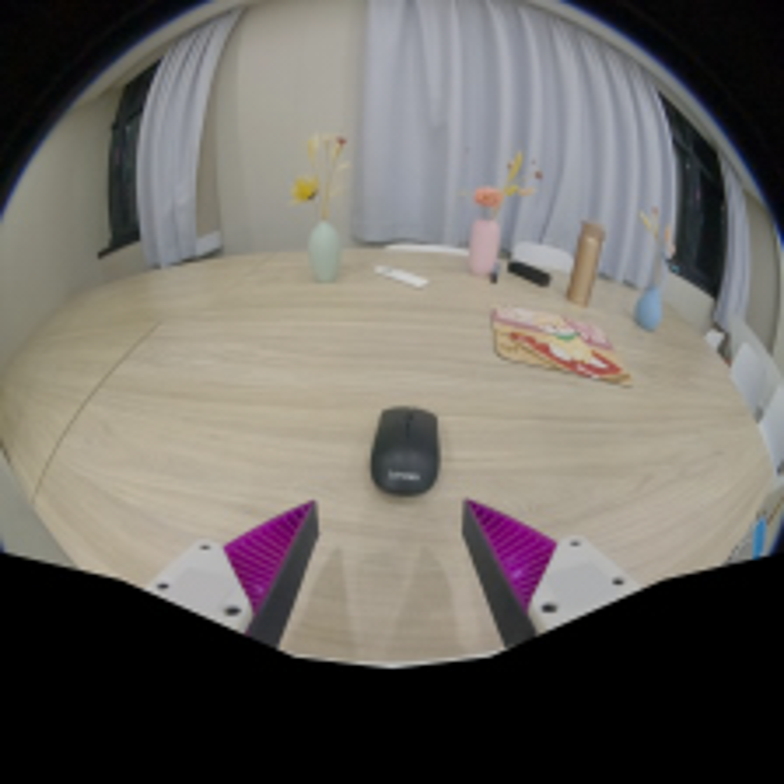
how wide is the mouse at (404,460), more than 1.1 in?
=> Yes.
Roughly how far is the mouse at (404,460) from the tall bottle at (593,239) in the actual scene?
=> 26.3 in.
The mouse at (404,460) or the tall bottle at (593,239), farther from camera?
=> The tall bottle.
